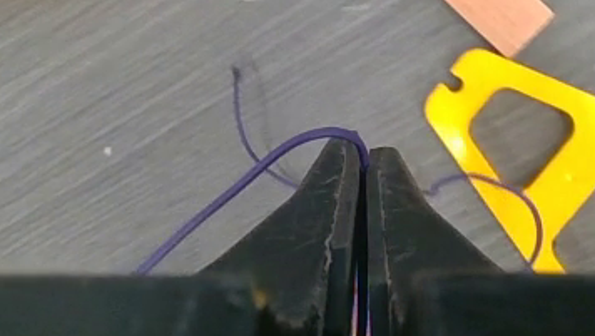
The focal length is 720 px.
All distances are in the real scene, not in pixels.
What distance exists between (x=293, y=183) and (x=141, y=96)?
81mm

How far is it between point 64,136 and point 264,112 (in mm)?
98

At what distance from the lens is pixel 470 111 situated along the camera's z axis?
0.28 m

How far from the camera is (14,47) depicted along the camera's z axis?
352 millimetres

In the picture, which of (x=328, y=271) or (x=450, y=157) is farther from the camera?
(x=450, y=157)

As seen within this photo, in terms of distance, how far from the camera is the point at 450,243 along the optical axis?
94mm

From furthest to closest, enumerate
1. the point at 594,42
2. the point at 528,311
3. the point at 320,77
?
1. the point at 320,77
2. the point at 594,42
3. the point at 528,311

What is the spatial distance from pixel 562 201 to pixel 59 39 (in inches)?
9.27

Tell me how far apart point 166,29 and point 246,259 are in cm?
25.5

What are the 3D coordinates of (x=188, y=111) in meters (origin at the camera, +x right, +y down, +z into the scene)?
(-0.048, -0.026, 0.327)

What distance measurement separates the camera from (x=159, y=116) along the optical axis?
1.088ft

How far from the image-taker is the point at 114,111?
0.34 metres

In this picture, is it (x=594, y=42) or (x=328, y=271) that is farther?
(x=594, y=42)

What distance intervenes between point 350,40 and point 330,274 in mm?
229

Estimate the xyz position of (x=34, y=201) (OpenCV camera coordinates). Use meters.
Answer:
(-0.121, 0.014, 0.354)

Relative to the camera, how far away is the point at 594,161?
262 millimetres

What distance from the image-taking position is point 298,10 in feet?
1.01

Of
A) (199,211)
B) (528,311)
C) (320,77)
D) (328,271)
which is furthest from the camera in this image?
(199,211)

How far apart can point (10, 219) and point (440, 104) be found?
0.21 m

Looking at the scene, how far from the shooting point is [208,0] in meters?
0.32

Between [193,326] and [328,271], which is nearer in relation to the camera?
[193,326]

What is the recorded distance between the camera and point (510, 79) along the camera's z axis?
0.27 metres

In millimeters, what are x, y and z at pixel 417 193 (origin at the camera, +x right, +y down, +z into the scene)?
(19, 4, 114)
